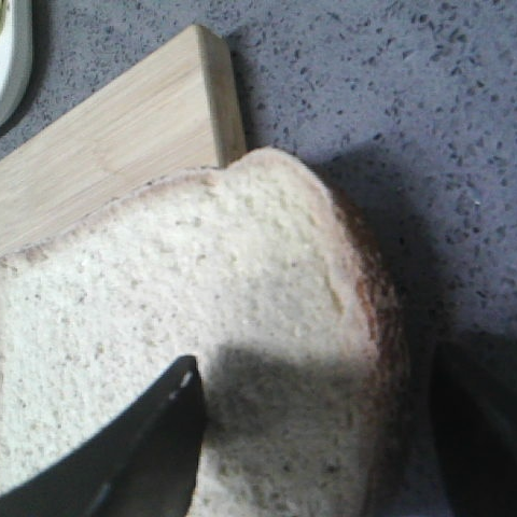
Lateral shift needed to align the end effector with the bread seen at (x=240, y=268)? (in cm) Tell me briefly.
Something like 2.1 cm left.
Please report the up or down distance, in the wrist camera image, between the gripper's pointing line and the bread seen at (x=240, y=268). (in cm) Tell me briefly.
I'd say 2.0 cm up.
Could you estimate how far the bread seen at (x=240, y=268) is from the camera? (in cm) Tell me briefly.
12.9 cm, roughly.
